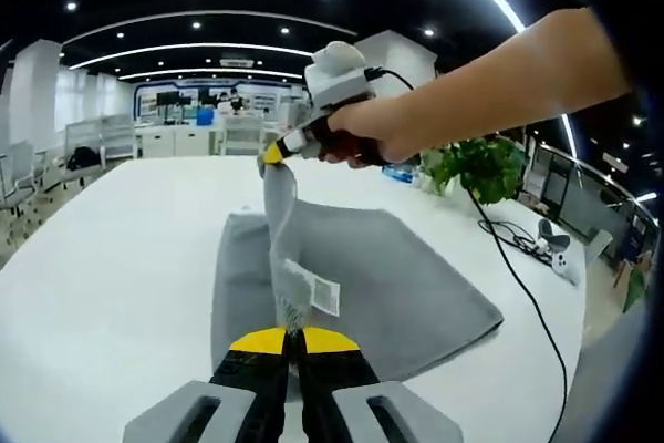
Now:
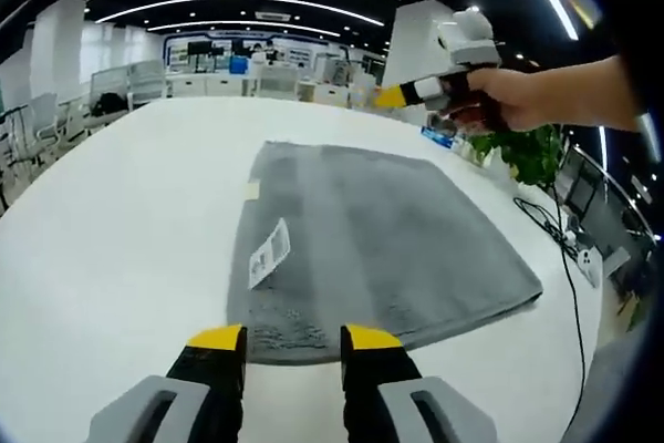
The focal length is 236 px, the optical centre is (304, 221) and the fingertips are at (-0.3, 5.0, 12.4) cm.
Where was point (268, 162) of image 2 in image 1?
[231, 235]
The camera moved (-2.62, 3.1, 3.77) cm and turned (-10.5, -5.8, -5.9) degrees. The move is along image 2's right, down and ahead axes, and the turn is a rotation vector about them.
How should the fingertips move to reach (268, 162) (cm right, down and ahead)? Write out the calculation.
Match in image 1: (231, 235)
Lens distortion: too large to triangulate
Estimated depth ≈ 33.5 cm
Right of the camera ≈ -5.3 cm
Down from the camera ≈ -8.7 cm
From the fingertips = (right, down, depth) - fingertips = (-5.3, -8.7, 33.5) - (-0.3, 5.0, 12.4) = (-5.0, -13.7, 21.1) cm
Between the fingers? no
